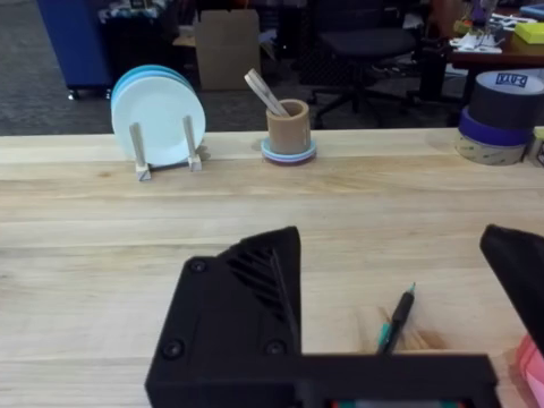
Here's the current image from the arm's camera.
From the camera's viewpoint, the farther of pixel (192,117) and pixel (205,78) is pixel (205,78).
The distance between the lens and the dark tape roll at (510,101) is 51 cm.
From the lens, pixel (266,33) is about 340 cm away.
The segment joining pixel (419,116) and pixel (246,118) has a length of 116 cm.
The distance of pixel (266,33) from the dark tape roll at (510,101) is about 318 cm.
